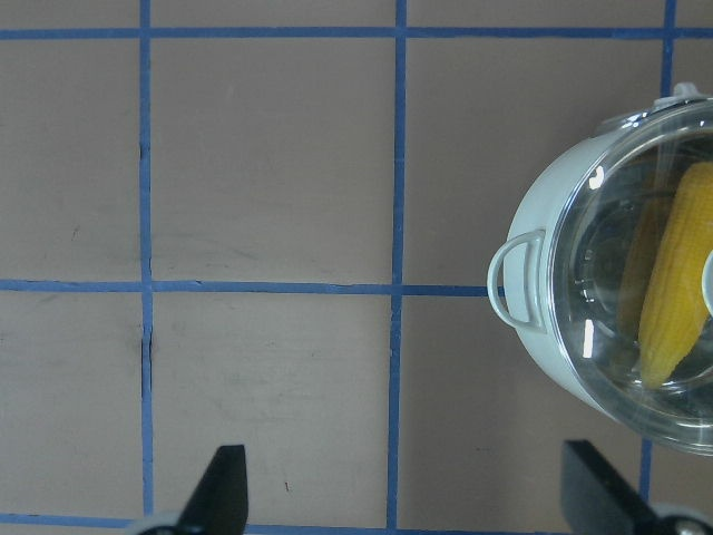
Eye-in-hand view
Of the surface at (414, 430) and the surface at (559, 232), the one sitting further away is the surface at (414, 430).
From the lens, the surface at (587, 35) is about 18.3 inches away.
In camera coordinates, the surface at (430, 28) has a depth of 18.5 inches.
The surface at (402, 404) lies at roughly 19.4 inches from the camera.
